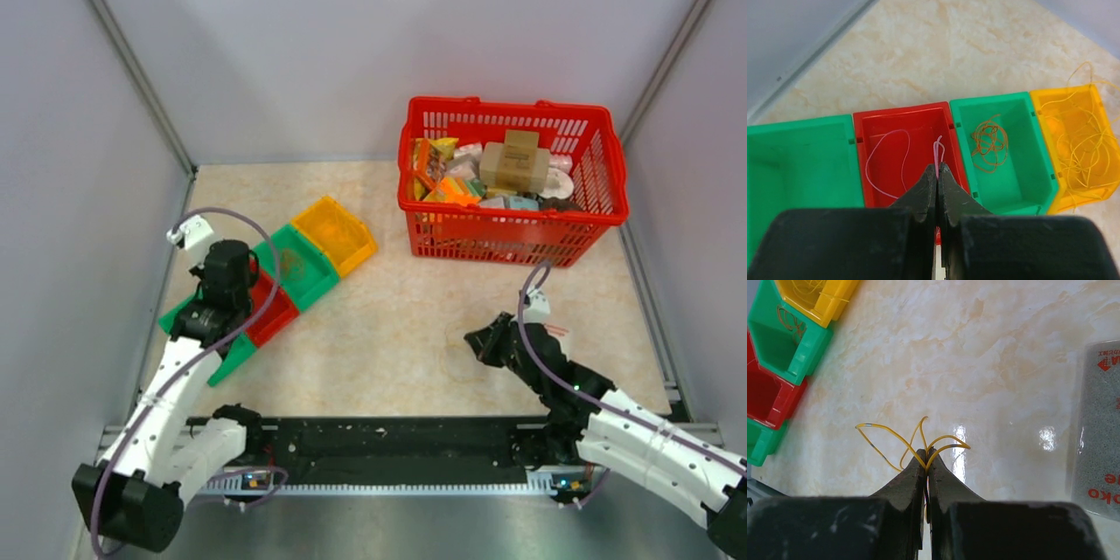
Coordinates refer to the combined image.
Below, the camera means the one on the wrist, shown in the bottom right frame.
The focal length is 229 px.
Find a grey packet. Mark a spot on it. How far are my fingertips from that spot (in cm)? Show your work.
Where the fingertips would meet: at (927, 453), depth ~ 14.9 cm
Grey packet: at (1100, 431), depth ~ 14.3 cm
Ahead = object depth - fingertip depth = 14.3 - 14.9 = -0.6 cm
Right of the fingertips ~ 11.0 cm
Down from the fingertips ~ -1.4 cm
Straight-line distance = sqrt(ahead**2 + right**2 + down**2) = sqrt((-0.6)**2 + 11.0**2 + (-1.4)**2) = 11.1 cm
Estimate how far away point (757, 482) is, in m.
0.597
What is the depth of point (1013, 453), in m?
0.201
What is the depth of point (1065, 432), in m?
0.178
